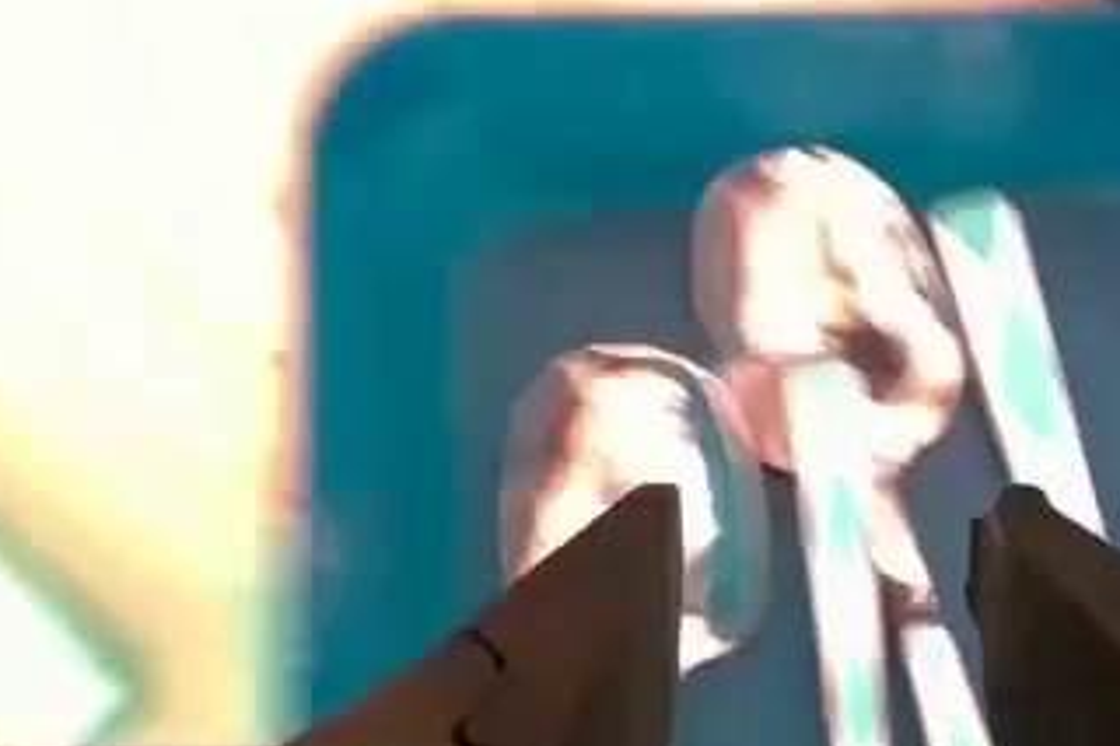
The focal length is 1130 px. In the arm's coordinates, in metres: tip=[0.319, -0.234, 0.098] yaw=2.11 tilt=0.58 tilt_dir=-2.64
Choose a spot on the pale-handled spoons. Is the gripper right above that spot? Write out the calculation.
Pale-handled spoons: pixel (817, 439)
Where the gripper would land: (762, 570)
Error right in the image ≈ 0.010 m
Error up in the image ≈ 0.024 m
Image right, in the arm's axes = (cos(yaw), sin(yaw)) = (cos(2.11), sin(2.11)) = (-0.513, 0.858)
Image up, in the arm's axes = (-sin(yaw), cos(yaw)) = (-0.858, -0.513)
Move = error right · image right + error up · image up = 0.010 · (-0.513, 0.858) + 0.024 · (-0.858, -0.513) = (-0.026, -0.004) m
Goal = tip + move = (0.319, -0.234) + (-0.026, -0.004) = (0.293, -0.238) m
Length of the move = √((-0.026)² + (-0.004)²) = 0.026 m
Lined up (within 0.02 m)? 0.026 ≥ 0.02, so no
